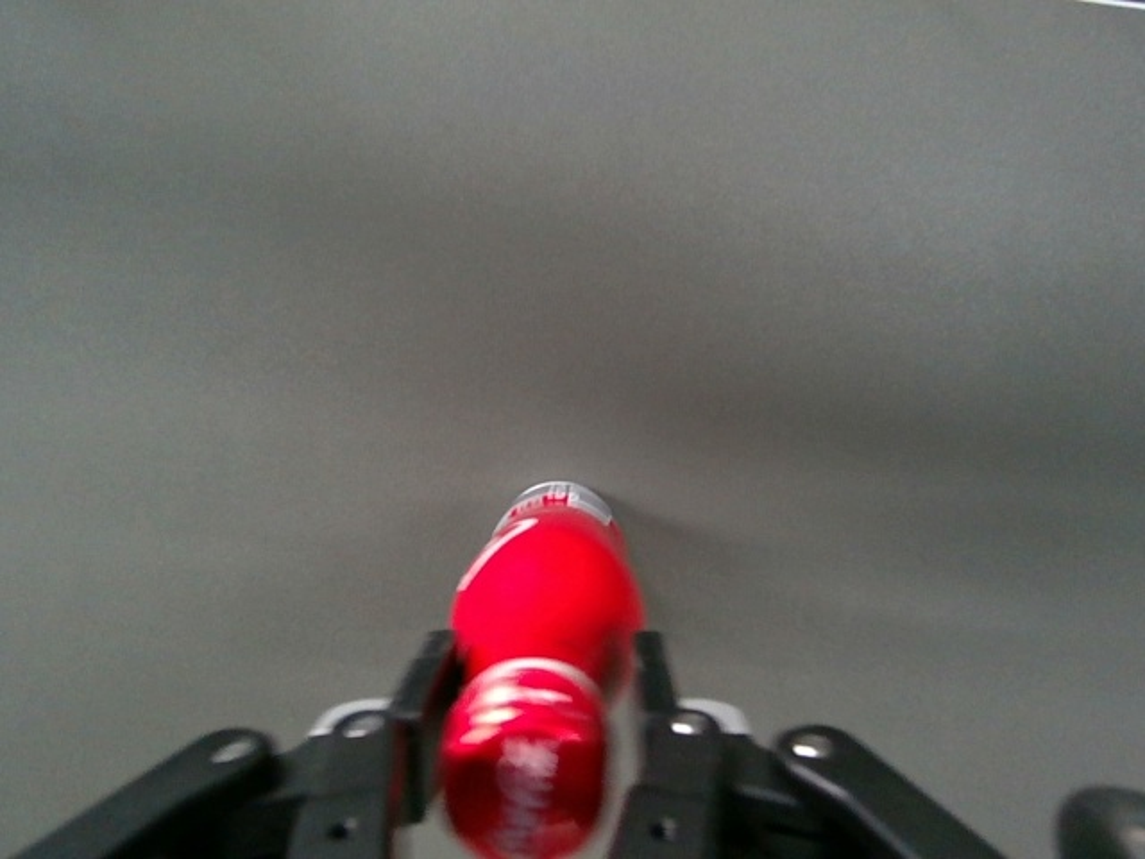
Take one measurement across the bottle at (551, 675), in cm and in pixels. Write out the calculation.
True size ≈ 3.3 cm
Opposite edges: (459, 654), (618, 690)
Apparent size = √((618 − 459)² + (690 − 654)²) = 163 px
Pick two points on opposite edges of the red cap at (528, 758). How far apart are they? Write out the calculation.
True size ≈ 2.7 cm
Opposite edges: (442, 758), (605, 758)
Apparent size = 605 − 442 = 163 px
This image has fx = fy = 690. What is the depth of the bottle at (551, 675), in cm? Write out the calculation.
Depth = focal length × true size ÷ apparent size = 690 × 3.3 ÷ 163 = 14.0 cm
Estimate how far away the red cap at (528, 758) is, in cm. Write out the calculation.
Depth = focal length × true size ÷ apparent size = 690 × 2.7 ÷ 163 = 11.4 cm
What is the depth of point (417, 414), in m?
0.29
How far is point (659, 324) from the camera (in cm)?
29.3
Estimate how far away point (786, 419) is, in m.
0.29
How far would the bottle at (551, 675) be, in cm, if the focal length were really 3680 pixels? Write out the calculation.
Depth = focal length × true size ÷ apparent size = 3680 × 3.3 ÷ 163 = 74.5 cm
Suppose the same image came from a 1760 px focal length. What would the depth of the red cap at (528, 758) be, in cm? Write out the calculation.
Depth = focal length × true size ÷ apparent size = 1760 × 2.7 ÷ 163 = 29.2 cm
